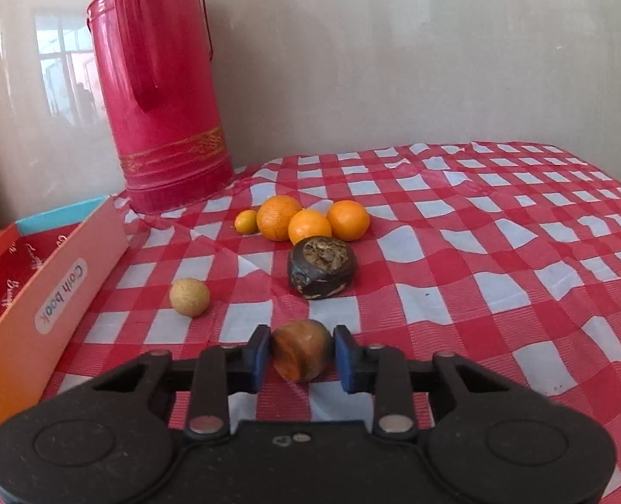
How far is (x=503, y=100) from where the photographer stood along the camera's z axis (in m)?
0.432

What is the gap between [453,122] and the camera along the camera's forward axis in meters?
0.455

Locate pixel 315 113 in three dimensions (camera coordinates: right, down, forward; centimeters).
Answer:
(0.8, -20.5, 44.9)

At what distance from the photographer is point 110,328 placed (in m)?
0.193

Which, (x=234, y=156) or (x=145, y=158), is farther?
(x=234, y=156)

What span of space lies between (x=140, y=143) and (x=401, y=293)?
310mm

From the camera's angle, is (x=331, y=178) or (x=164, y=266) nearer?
(x=164, y=266)

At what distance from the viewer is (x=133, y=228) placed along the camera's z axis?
12.83 inches

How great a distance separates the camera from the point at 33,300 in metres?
0.148

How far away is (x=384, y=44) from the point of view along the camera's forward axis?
0.394 m

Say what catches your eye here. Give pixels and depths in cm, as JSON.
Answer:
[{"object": "dark fruit", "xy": [322, 266], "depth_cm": 19.0}, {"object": "small brown fruit", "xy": [300, 355], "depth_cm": 12.3}, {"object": "pale round fruit", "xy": [189, 297], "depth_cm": 18.5}, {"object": "checked table", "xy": [483, 240], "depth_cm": 22.8}]

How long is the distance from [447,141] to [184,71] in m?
0.403

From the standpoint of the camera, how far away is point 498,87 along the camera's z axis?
0.422 meters

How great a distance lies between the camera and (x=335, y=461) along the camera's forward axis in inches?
1.86

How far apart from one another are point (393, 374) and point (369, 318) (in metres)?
0.101

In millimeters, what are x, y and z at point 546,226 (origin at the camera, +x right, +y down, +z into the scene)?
(215, -24, 235)

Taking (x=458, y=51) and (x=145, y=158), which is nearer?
(x=145, y=158)

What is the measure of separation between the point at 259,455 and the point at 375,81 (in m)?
0.486
